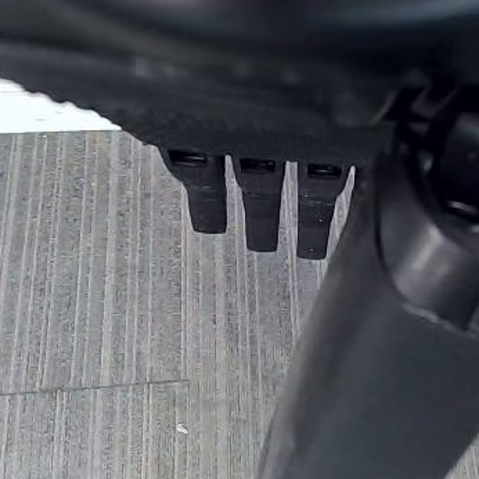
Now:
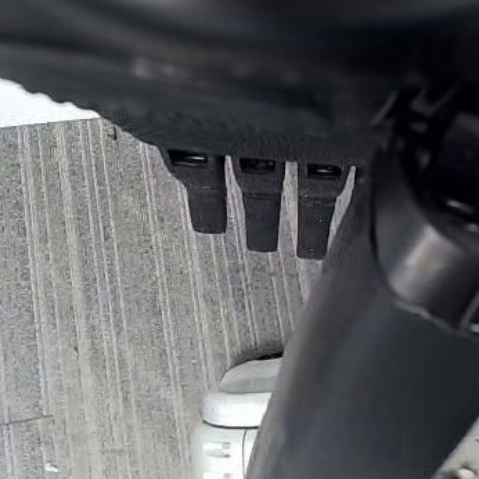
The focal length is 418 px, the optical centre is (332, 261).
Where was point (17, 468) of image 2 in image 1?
[151, 426]
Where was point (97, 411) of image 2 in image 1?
[227, 381]
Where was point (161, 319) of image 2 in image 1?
[289, 303]
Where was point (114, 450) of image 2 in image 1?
[239, 419]
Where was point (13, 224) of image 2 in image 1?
[170, 209]
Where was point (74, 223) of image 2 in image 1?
hidden
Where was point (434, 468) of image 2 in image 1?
on the gripper
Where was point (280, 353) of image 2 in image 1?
hidden
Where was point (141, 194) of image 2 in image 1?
hidden
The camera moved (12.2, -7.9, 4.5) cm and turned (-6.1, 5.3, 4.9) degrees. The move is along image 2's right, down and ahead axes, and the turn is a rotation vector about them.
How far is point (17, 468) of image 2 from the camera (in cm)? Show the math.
In image 1: (151, 426)
Lens distortion: small
Without the rotation = (151, 426) rotated by (6.1, -5.3, -4.9) degrees = (124, 399)
Parallax in x = 124 − 17 = 107 px
Pixels from centre = 124 − 332 = -208 px
Depth = (focal length × move right − pixels from centre × move ahead) ÷ parallax = (418 × 12.2 − (-208) × 4.5) ÷ 107 = (5099.6 − (-936)) ÷ 107 = 6035.6 ÷ 107 = 56.4 cm
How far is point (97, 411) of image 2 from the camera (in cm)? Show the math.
In image 1: (227, 381)
Lens distortion: small
Without the rotation = (227, 381) rotated by (6.1, -5.3, -4.9) degrees = (197, 347)
Parallax in x = 197 − 97 = 100 px
Pixels from centre = 197 − 332 = -135 px
Depth = (focal length × move right − pixels from centre × move ahead) ÷ parallax = (418 × 12.2 − (-135) × 4.5) ÷ 100 = (5099.6 − (-607.5)) ÷ 100 = 5707.1 ÷ 100 = 57.1 cm
